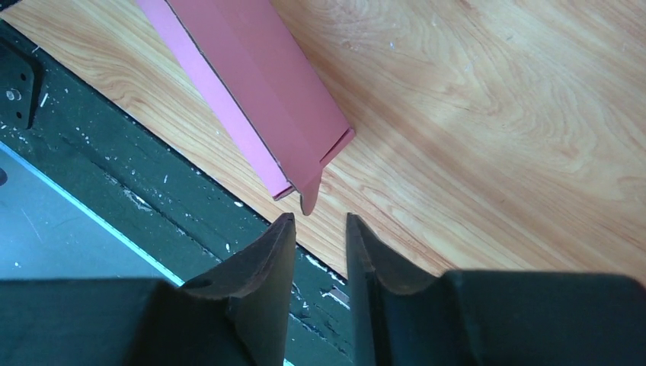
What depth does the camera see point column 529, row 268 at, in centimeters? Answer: ~21.9 centimeters
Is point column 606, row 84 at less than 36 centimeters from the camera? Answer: yep
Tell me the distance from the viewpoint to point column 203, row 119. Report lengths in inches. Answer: ~9.9 inches
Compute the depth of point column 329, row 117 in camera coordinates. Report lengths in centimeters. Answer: ~19.6 centimeters
